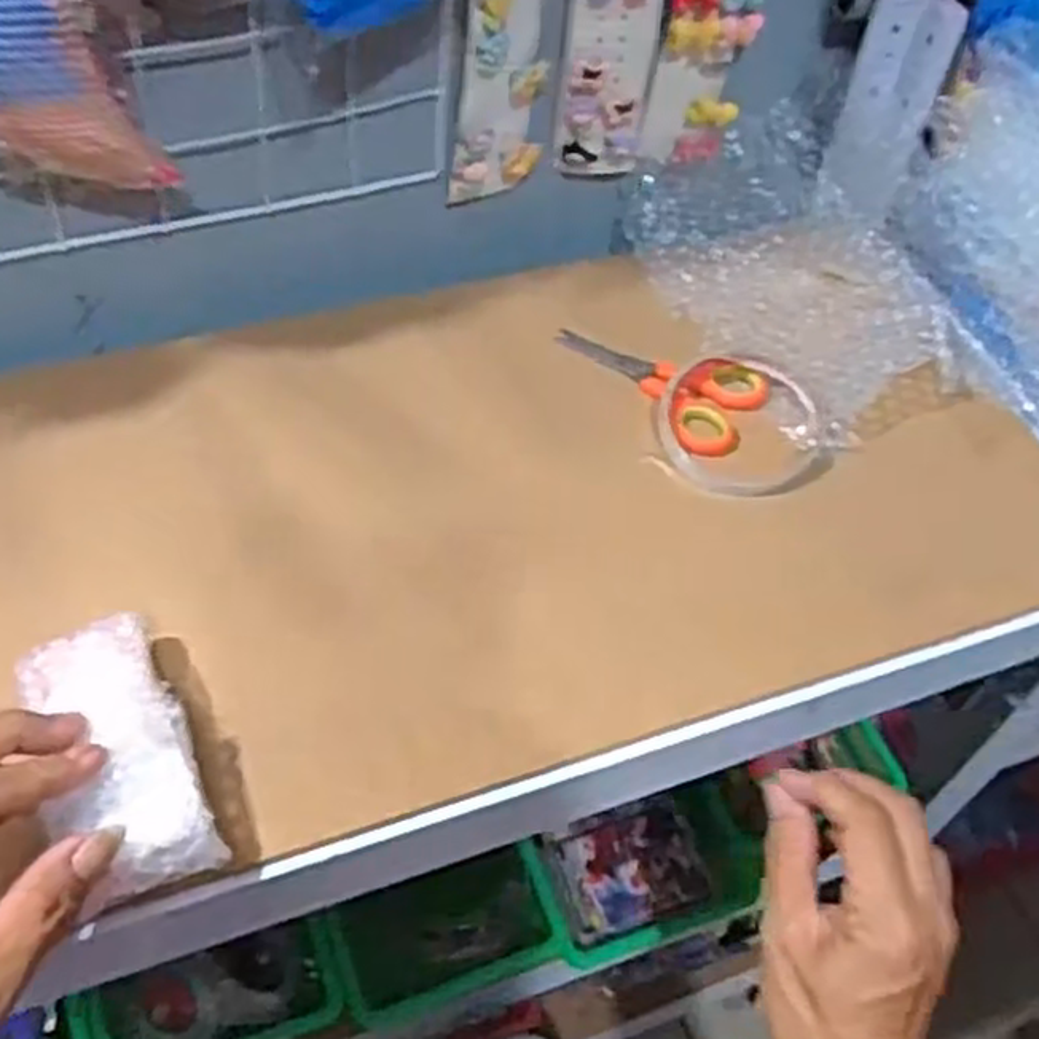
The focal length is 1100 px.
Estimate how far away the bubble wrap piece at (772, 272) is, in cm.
61.4
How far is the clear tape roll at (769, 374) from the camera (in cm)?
56.9
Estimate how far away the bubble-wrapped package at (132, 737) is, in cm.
41.1
